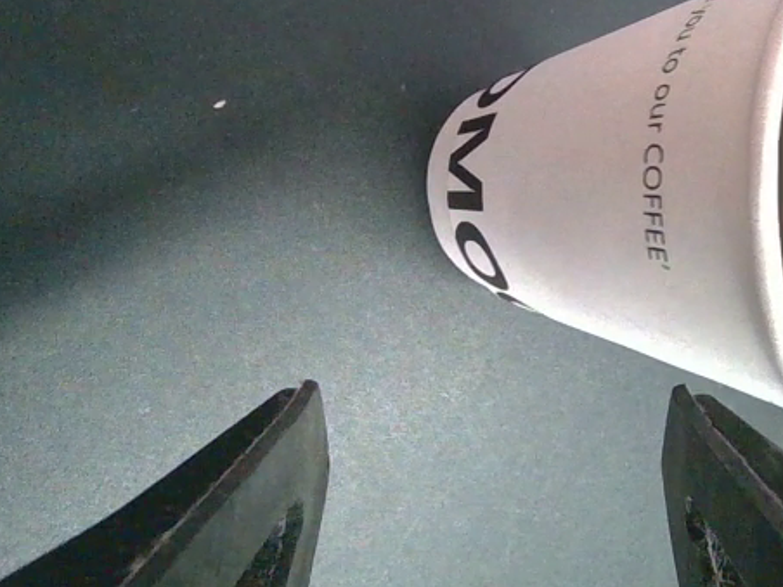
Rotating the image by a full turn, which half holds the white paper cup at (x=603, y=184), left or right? right
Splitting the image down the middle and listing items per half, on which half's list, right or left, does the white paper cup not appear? left
